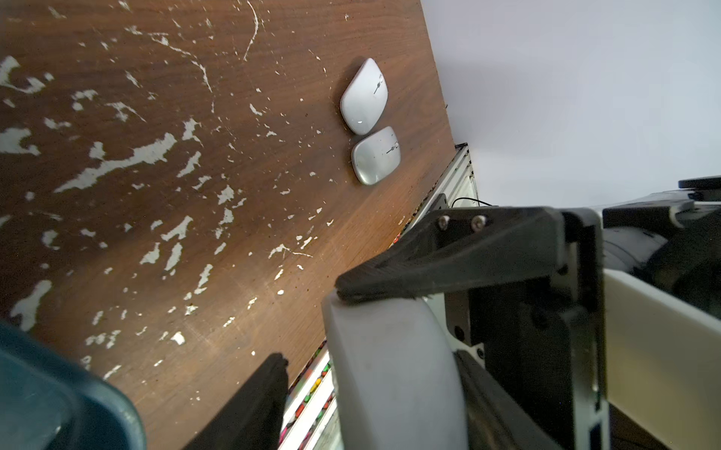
Tell me how wide the mouse seen at (376, 152) is. (Unit: centimeters) No need to be exact. Reply in plain English.

The width across the mouse seen at (376, 152) works out to 6 cm.

Estimate, in the real 3D scene, the distance from the white mice seen at (364, 99) to the mouse seen at (376, 152). (Unit: centimeters) No need to be exact. Reply in plain English.

Taking depth into account, the white mice seen at (364, 99) and the mouse seen at (376, 152) are 6 cm apart.

